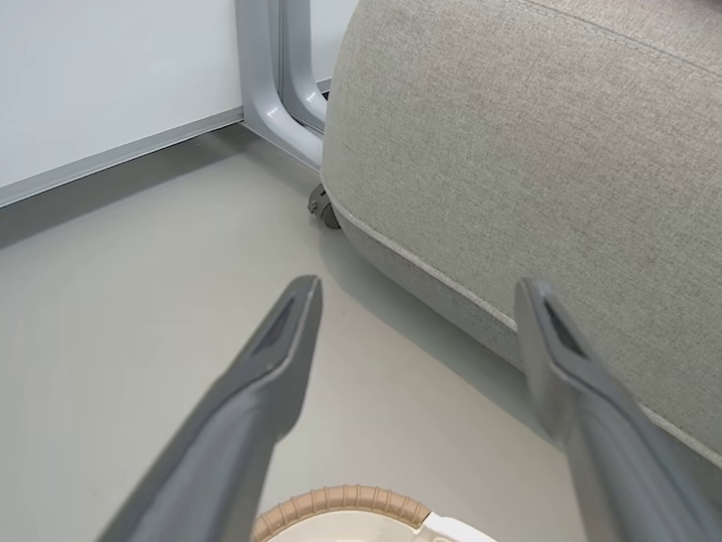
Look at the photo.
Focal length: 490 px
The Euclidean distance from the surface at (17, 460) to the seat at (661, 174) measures 0.48 meters.
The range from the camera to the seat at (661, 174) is 0.25 meters.
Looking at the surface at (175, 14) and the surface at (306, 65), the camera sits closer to the surface at (175, 14).
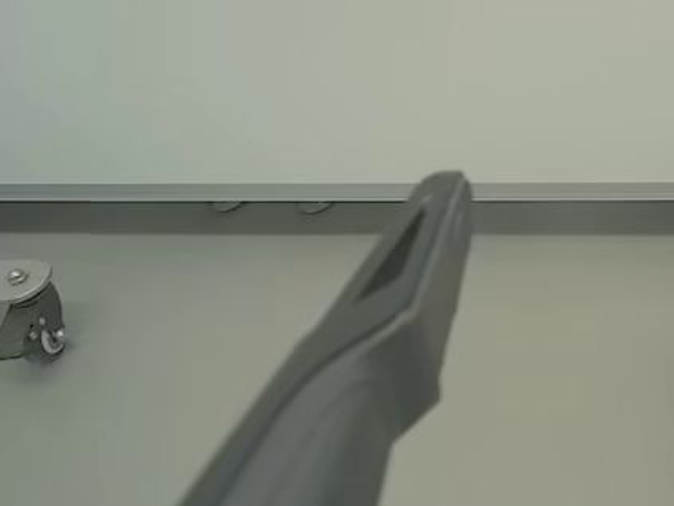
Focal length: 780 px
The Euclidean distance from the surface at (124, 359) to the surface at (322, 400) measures 0.70 meters.
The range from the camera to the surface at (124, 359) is 0.76 meters.
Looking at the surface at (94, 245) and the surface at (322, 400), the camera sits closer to the surface at (322, 400).
